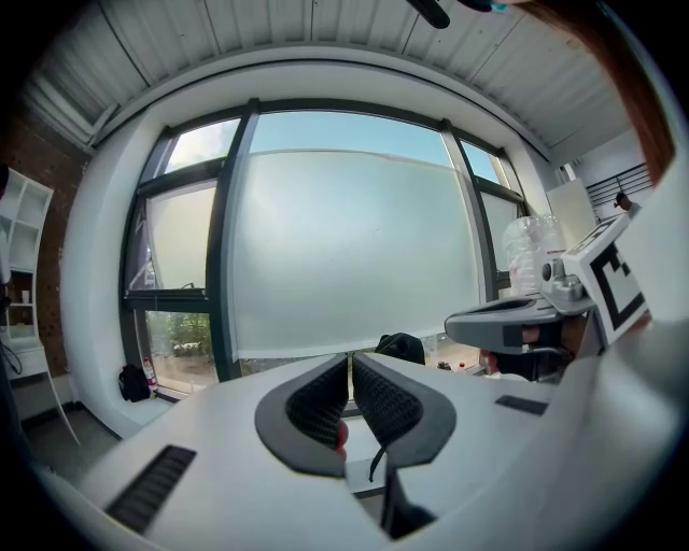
Input: How much larger is the depth of the point at x=481, y=158 than that of the point at x=329, y=327, in cm?
Output: The gap is 36.4 cm.
Input: How much larger is the depth of the point at x=402, y=129 than that of the point at x=273, y=215, in cm?
Output: The gap is 20.6 cm.
Input: How much larger is the depth of the point at x=398, y=206 than that of the point at x=211, y=226, in cm?
Output: The gap is 27.5 cm.
Input: depth from camera for the point at x=237, y=371
Report lengths in cm.
Output: I'd estimate 69.0 cm.
Input: Can you measure the point at x=237, y=371 to the point at x=398, y=206, in cm?
Output: My estimate is 133.2 cm.
